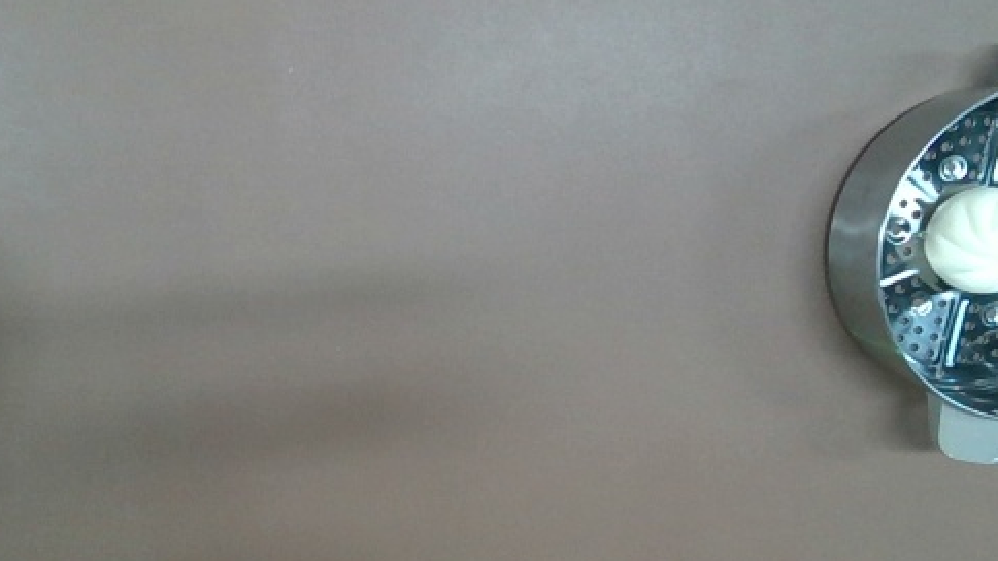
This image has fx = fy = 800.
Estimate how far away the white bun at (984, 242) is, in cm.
59.8
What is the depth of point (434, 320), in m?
0.62
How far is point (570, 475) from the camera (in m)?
0.64
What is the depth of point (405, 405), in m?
0.63
